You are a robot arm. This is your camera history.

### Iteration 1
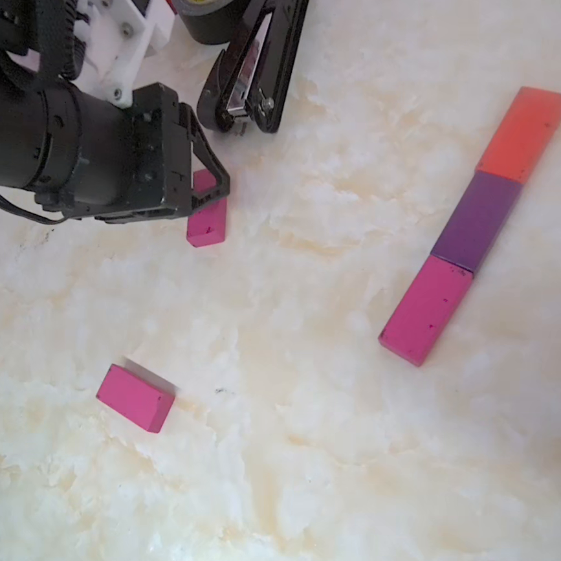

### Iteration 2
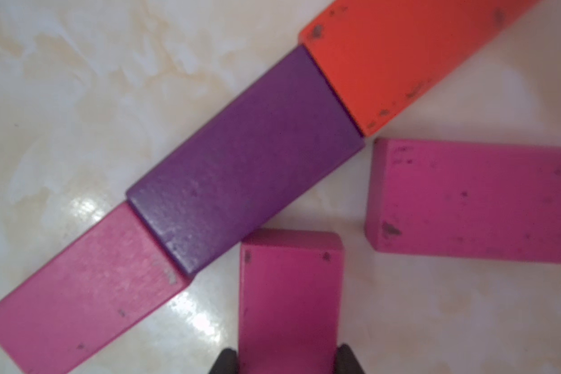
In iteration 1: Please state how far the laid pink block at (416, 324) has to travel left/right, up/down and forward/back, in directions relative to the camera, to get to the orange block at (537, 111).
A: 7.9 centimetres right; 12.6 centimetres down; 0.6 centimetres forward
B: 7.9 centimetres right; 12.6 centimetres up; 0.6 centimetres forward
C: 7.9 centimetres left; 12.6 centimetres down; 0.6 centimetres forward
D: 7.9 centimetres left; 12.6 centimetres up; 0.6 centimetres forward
B

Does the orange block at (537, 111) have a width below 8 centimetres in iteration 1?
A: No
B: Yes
B

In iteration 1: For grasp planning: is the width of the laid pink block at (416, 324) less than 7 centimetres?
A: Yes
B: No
A

